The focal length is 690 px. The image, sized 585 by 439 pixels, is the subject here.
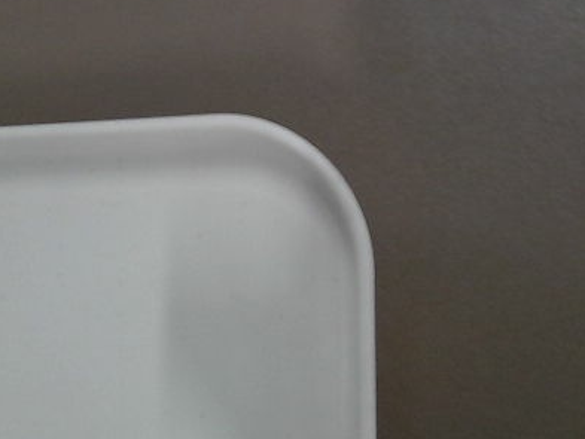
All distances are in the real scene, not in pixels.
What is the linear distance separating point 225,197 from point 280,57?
0.045m

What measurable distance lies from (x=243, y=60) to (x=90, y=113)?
0.165 ft

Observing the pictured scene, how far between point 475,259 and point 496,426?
4.3 centimetres

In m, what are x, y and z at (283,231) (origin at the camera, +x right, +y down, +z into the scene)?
(-0.002, 0.003, 0.174)

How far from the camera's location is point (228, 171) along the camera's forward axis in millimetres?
176

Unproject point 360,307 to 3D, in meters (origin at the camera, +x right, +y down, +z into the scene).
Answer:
(0.017, 0.021, 0.166)

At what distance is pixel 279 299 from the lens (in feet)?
0.568

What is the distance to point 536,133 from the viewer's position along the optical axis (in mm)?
174

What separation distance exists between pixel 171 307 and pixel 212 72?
68mm

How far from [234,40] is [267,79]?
1.5 centimetres

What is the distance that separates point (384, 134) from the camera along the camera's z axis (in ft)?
0.606

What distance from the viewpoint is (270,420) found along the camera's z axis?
0.171m

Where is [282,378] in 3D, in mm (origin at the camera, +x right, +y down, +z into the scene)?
(-3, 40, 171)

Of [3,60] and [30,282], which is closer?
[30,282]

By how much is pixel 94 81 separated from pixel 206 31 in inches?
1.49

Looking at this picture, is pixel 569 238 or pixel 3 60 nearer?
pixel 569 238

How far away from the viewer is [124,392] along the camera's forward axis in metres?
0.178

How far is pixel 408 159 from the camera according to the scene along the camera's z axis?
0.600 ft

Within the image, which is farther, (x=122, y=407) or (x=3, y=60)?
(x=3, y=60)

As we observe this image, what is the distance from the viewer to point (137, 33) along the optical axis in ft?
0.670

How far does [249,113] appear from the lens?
0.195 m
